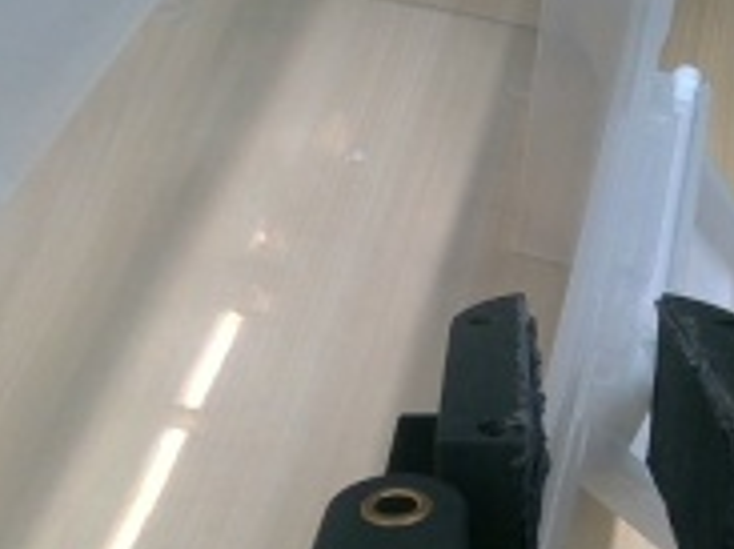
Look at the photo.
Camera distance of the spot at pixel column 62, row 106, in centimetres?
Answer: The estimated depth of the spot at pixel column 62, row 106 from the camera is 28.2 centimetres.
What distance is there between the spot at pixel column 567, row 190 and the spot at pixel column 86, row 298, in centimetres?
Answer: The actual distance between the spot at pixel column 567, row 190 and the spot at pixel column 86, row 298 is close to 12.8 centimetres.
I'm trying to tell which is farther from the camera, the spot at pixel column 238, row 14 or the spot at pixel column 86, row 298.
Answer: Between the spot at pixel column 238, row 14 and the spot at pixel column 86, row 298, the object deeper in the scene is the spot at pixel column 238, row 14.
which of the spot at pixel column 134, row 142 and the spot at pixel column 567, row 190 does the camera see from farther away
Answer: In this photo, of the spot at pixel column 134, row 142 and the spot at pixel column 567, row 190, the more distant one is the spot at pixel column 134, row 142.
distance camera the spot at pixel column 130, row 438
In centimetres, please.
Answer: From the lens, the spot at pixel column 130, row 438 is about 21.8 centimetres away.
